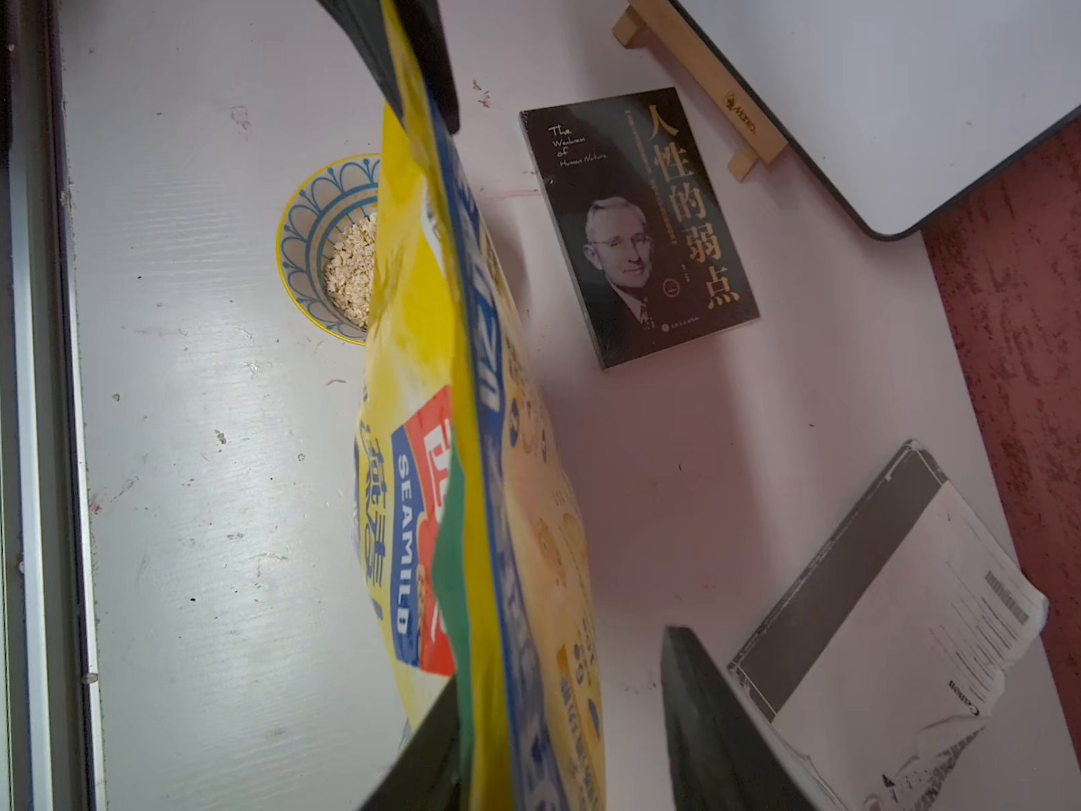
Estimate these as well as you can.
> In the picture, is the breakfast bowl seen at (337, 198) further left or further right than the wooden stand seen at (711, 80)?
Left.
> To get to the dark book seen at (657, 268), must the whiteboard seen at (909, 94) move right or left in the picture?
Left.
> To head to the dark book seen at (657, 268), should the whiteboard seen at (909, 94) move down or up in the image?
Down.
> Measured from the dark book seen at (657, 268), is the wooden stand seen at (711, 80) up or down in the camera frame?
Up.
